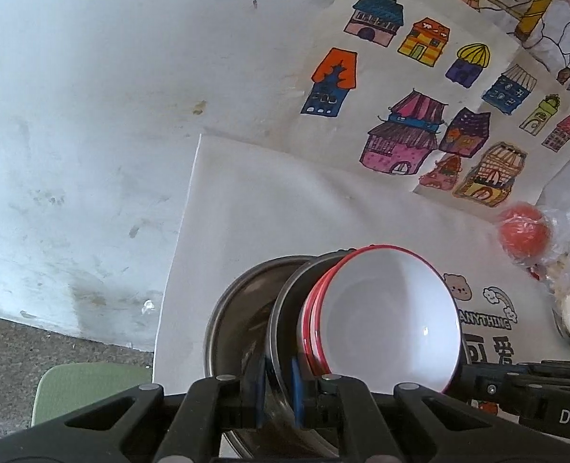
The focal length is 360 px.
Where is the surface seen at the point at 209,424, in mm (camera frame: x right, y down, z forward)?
(-17, 43, 70)

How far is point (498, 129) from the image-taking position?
1.146 ft

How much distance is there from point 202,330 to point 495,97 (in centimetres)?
36.6

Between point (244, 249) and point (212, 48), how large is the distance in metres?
0.191

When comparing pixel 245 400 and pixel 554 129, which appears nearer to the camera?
pixel 245 400

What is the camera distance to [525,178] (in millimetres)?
397

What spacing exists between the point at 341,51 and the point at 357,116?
7.5 centimetres

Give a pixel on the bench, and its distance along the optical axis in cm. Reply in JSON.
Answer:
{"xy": [276, 206], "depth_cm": 32.2}

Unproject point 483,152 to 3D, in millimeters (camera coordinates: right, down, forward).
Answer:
(237, -102, 373)

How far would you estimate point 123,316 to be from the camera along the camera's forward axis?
2.145ft

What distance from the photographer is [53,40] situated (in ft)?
0.862

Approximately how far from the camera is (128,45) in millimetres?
284

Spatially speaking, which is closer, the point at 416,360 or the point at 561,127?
the point at 416,360

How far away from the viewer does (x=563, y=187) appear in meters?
0.402

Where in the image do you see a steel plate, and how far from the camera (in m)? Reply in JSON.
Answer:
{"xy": [283, 325], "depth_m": 0.155}

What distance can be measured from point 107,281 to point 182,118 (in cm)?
35.8

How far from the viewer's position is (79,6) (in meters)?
0.244

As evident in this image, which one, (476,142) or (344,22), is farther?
(476,142)

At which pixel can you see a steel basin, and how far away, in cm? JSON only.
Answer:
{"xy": [238, 320], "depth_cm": 19.4}

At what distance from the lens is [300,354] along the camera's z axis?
14.9cm
